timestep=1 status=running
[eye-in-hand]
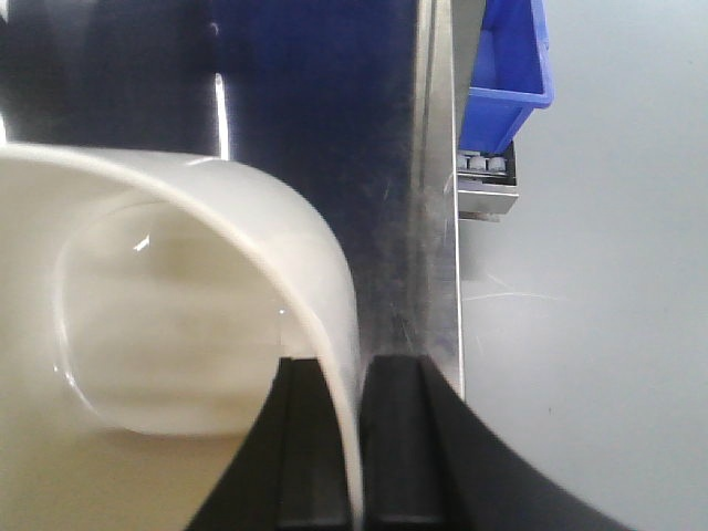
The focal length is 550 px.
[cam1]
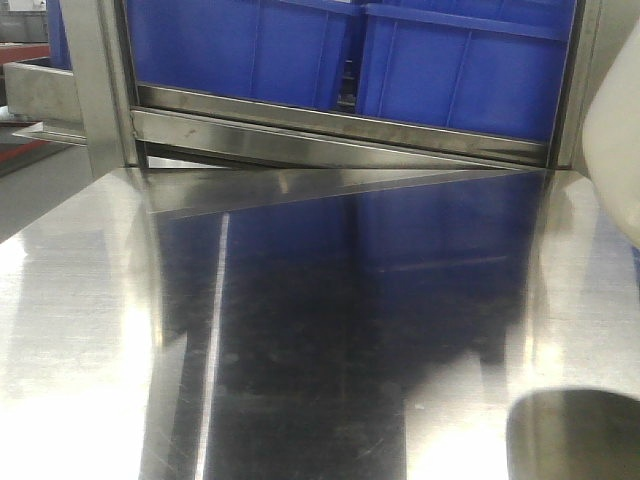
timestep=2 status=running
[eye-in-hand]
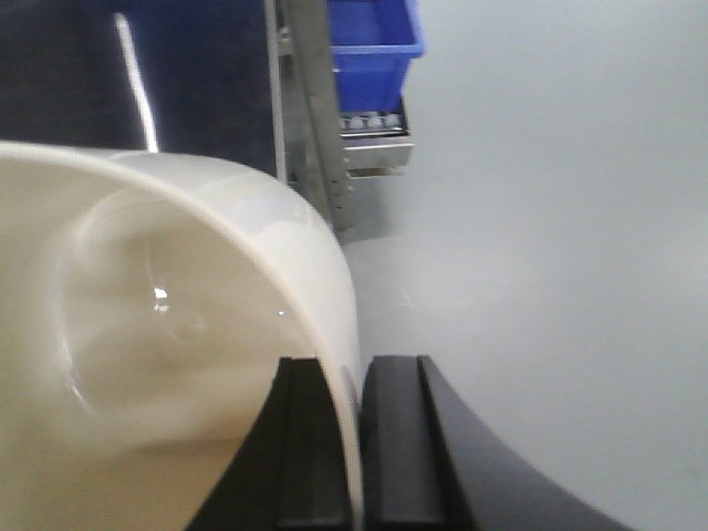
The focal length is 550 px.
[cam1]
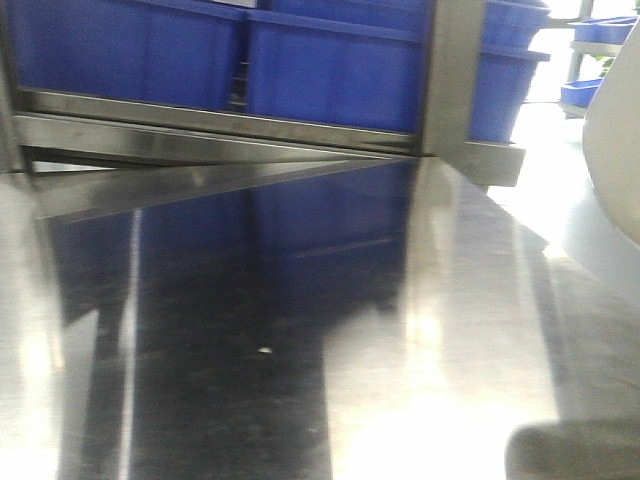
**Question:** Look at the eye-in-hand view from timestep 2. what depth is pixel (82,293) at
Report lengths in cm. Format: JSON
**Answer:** {"estimate_cm": 16.8}

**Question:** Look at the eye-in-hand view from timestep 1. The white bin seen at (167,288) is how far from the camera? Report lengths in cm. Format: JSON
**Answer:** {"estimate_cm": 17.7}

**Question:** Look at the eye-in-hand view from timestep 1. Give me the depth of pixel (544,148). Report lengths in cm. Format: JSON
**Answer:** {"estimate_cm": 128.5}

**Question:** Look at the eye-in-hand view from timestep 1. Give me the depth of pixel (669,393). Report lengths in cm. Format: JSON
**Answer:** {"estimate_cm": 106.2}

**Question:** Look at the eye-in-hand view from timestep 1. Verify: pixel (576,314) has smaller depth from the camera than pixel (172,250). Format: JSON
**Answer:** {"estimate": false}

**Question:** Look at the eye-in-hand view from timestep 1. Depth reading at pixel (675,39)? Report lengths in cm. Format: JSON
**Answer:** {"estimate_cm": 139.1}

